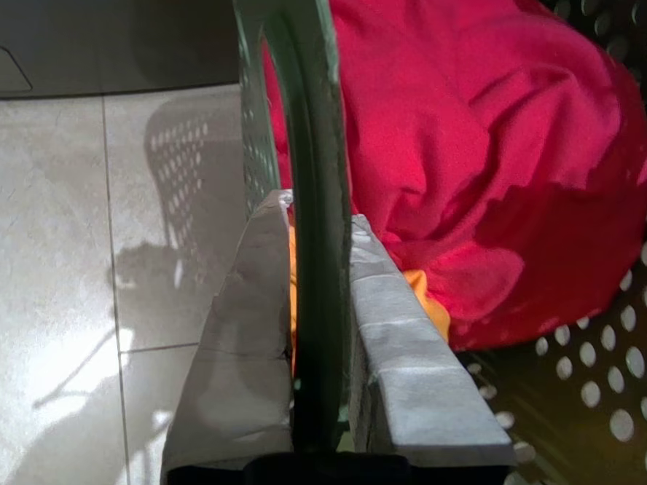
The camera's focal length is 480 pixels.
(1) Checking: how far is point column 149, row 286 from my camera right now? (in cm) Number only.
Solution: 70.0
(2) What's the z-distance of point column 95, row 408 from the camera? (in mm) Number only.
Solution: 645
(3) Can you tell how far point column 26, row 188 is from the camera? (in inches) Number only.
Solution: 26.7
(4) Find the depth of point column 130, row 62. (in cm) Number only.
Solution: 64.4
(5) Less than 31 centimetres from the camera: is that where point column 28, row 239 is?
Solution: no
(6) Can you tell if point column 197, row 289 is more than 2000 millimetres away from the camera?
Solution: no
